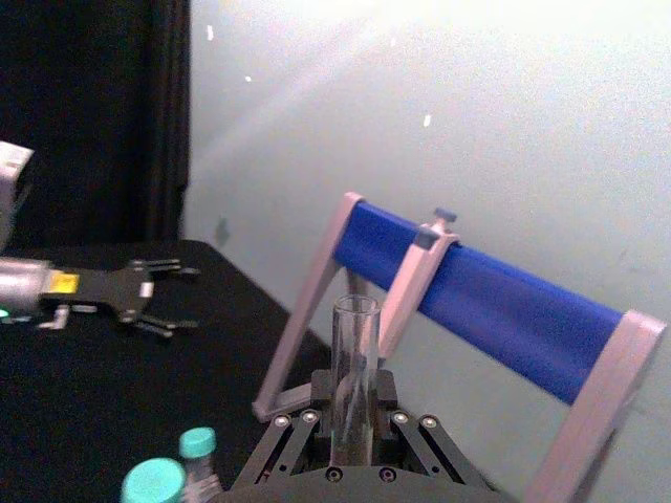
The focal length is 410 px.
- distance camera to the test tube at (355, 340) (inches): 5
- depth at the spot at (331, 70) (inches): 24
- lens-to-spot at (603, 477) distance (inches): 15
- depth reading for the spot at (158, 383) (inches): 20
